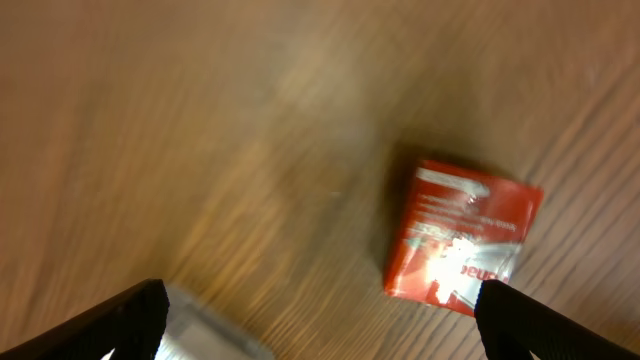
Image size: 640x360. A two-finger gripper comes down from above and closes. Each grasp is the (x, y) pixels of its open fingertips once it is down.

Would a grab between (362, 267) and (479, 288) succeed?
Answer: Yes

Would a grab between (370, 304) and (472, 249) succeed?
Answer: No

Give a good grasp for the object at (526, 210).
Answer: [[360, 252], [487, 281]]

